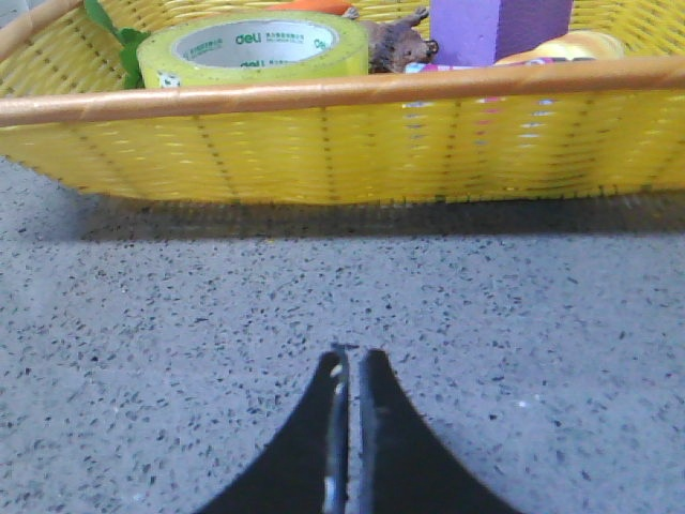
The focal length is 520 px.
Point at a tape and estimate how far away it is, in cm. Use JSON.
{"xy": [243, 47], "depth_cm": 29.6}
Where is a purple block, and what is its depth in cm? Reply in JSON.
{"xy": [476, 32], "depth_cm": 31.3}
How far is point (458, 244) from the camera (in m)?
0.216
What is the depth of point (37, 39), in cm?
27.7
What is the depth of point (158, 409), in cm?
16.1
